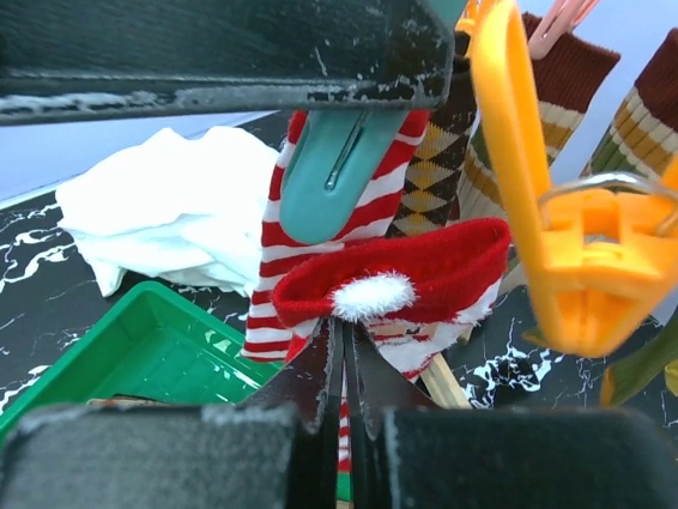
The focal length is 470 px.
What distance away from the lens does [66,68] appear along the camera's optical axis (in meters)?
0.07

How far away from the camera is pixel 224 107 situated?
0.253 ft

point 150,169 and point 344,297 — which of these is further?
point 150,169

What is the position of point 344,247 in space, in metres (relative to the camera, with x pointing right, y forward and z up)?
(0.002, 0.136, 0.002)

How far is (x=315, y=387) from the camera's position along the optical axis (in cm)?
9.0

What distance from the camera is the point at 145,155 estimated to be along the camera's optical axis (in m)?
0.52

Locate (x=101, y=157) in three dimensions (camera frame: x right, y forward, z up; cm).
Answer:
(-33.1, 66.1, 13.5)

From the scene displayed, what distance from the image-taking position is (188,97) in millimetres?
74

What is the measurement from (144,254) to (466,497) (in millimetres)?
511

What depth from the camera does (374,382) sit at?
91mm

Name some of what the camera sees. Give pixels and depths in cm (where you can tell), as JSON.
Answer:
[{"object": "tabletop", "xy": [34, 286], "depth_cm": 51.4}, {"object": "red-cuffed striped sock", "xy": [441, 256], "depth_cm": 13.4}, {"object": "fluffy white pom-pom", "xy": [371, 296], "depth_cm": 12.8}, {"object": "bare metal wire spring", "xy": [613, 181]}]

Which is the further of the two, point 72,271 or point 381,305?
point 72,271

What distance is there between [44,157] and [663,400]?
80.8cm

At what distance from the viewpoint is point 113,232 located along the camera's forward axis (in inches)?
18.99

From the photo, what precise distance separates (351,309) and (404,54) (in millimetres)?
69

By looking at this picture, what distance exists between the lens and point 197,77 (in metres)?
0.08

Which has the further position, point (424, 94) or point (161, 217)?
point (161, 217)

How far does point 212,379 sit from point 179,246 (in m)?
0.14
